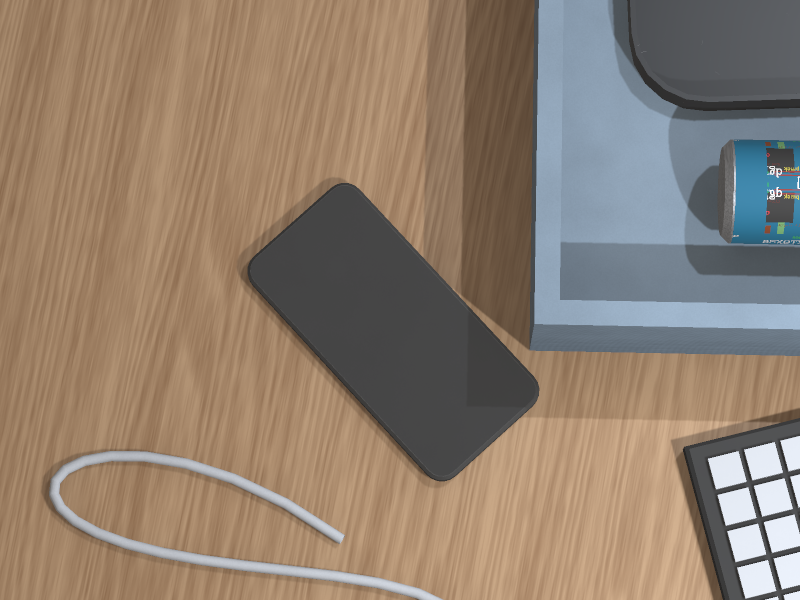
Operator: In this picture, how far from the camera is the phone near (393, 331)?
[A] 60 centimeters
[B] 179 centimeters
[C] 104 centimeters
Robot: B
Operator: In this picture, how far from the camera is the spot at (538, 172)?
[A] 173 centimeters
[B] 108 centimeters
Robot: A
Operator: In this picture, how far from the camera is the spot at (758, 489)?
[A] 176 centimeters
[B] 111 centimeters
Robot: A
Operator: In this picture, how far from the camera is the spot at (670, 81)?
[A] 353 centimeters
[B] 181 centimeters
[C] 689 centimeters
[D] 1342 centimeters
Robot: B
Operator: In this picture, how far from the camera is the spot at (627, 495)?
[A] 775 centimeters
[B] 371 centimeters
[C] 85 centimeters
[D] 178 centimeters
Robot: D
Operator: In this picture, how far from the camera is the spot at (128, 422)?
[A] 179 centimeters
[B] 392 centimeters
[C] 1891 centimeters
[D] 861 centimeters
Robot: A
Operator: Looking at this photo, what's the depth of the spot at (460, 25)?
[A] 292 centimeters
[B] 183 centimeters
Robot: B
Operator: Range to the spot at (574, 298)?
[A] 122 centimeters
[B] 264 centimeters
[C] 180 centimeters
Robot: C
